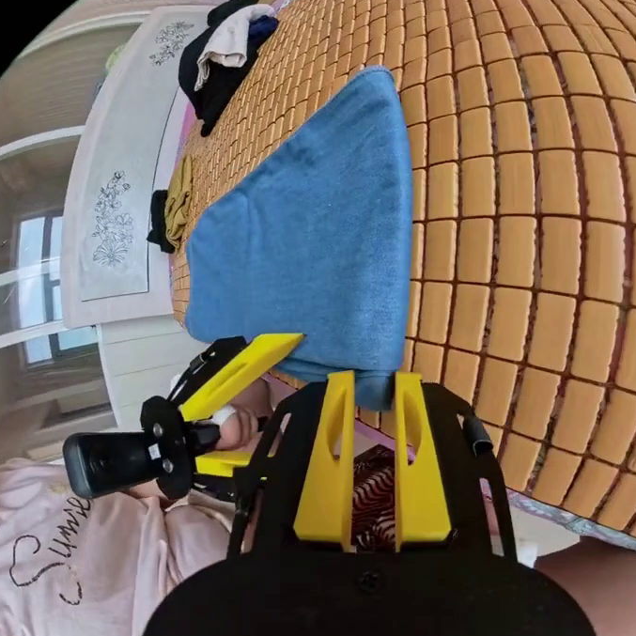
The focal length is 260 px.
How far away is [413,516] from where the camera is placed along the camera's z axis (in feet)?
0.161

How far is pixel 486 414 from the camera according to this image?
10.9 cm

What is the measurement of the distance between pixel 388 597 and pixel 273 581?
2.4 cm

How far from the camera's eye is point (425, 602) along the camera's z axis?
1.04 inches

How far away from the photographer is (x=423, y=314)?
14.2 cm

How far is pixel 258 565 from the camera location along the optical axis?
0.039 metres

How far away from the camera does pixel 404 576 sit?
33mm

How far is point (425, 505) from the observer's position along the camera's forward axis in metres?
0.051

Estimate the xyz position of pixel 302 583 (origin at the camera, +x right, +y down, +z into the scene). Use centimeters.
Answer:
(-0.6, 5.1, 3.5)

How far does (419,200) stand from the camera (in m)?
0.142

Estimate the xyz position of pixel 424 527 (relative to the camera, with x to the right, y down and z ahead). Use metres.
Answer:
(0.024, 0.049, 0.046)

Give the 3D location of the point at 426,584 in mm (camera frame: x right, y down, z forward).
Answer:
(19, 50, 30)

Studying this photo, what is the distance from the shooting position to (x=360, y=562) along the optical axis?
3.7 cm
